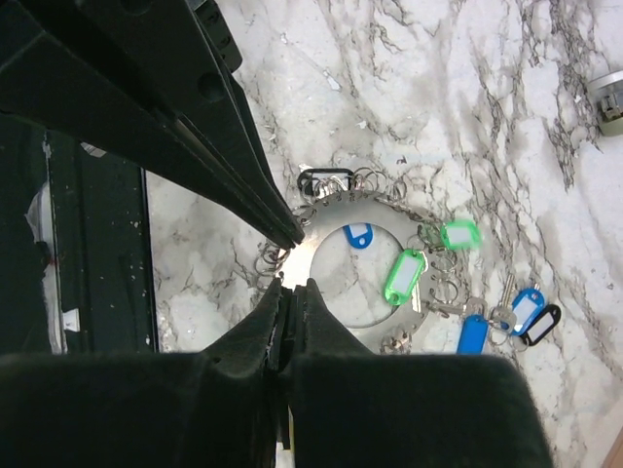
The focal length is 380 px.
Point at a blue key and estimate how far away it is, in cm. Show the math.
Pixel: (358, 235)
Opposite edges: (346, 236), (373, 236)
Apparent span = 373 - 346 = 27 px
Real span ≈ 2.3 cm
Depth = focal length · real span / apparent span = 380 · 2.3 / 27 = 32.4 cm
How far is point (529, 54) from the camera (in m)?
0.357
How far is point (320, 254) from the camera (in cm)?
31.3
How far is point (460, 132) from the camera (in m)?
0.341
